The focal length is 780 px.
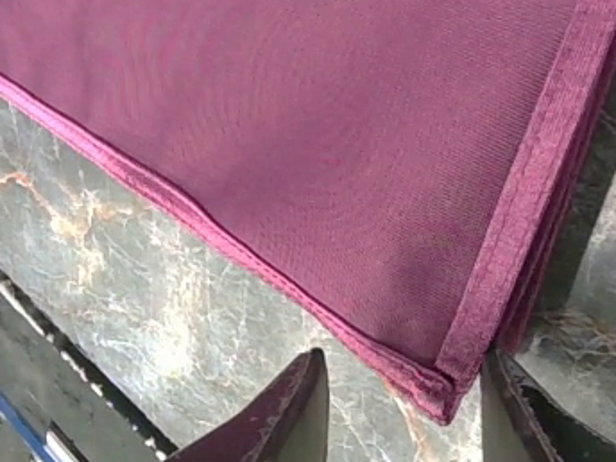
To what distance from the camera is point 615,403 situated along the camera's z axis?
139mm

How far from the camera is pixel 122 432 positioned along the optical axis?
284 mm

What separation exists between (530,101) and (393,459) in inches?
3.80

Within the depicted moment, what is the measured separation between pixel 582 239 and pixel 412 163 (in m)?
0.037

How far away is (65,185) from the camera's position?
27.2cm

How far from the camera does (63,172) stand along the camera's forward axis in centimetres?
27.1

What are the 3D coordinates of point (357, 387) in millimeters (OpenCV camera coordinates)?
(12, 39, 189)

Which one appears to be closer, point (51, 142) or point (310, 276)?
point (310, 276)

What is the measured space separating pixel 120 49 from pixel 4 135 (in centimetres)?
9.7

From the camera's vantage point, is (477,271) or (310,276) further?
(310,276)

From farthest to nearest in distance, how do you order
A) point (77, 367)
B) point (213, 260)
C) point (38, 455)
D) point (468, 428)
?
point (38, 455)
point (77, 367)
point (213, 260)
point (468, 428)

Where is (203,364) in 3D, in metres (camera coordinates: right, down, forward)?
(-0.031, 0.040, 0.236)

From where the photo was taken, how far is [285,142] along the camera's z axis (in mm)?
180

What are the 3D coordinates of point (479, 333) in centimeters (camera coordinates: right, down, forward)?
(3.4, 2.0, 14.8)

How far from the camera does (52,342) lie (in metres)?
0.308

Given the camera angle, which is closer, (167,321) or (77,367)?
(167,321)

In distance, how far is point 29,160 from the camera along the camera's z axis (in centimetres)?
28.5

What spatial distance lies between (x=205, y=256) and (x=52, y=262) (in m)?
0.093

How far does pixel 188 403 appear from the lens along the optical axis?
0.815 ft

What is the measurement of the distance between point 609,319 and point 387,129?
0.189 ft

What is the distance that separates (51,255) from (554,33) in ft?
0.702

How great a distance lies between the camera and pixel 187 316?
0.237 metres

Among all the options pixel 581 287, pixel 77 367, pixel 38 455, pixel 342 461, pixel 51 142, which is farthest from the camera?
pixel 38 455
